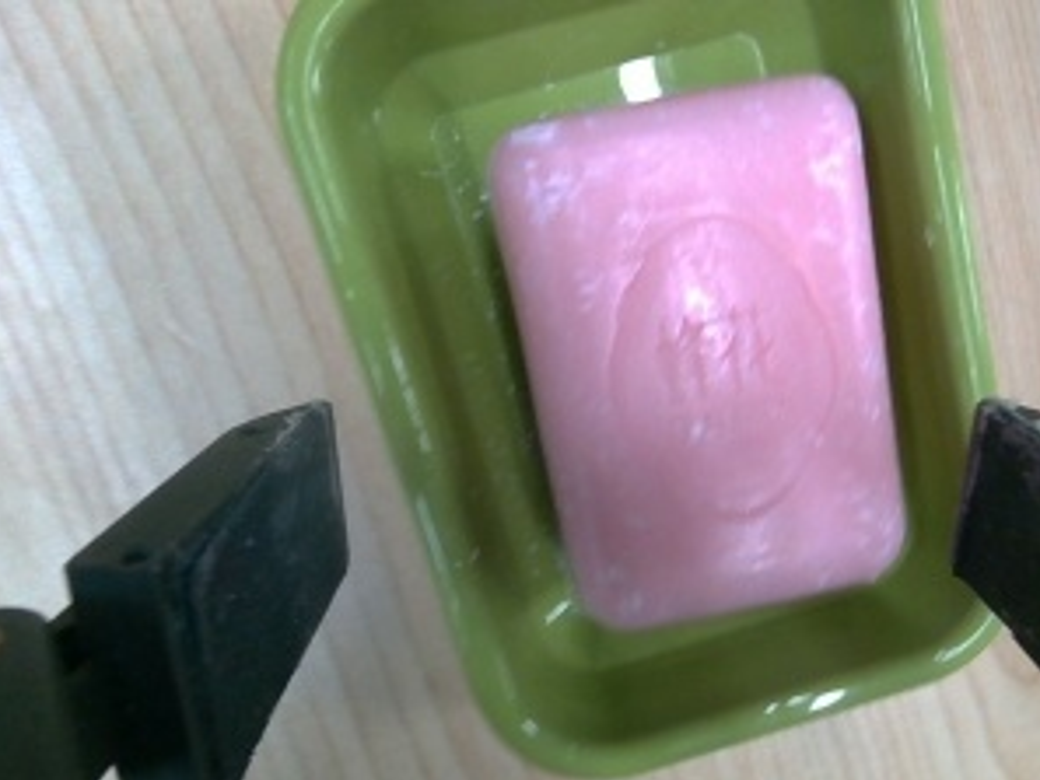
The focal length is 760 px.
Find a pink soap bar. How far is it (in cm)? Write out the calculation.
Position in the image: (684, 229)
Endpoints: (663, 99), (755, 602)
Size in pixels = √((755 − 663)² + (602 − 99)²) = 511 px
Physical size ≈ 7.0 cm
Depth = focal length × physical size / size in pixels = 760 × 7.0 / 511 = 10.4 cm
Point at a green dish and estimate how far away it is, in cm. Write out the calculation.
Position in the image: (411, 75)
Endpoints: (375, 401), (977, 310)
Size in pixels = √((977 − 375)² + (401 − 310)²) = 609 px
Physical size ≈ 8.6 cm
Depth = focal length × physical size / size in pixels = 760 × 8.6 / 609 = 10.7 cm
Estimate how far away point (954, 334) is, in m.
0.109
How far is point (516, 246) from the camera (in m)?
0.100
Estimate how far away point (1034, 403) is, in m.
0.155
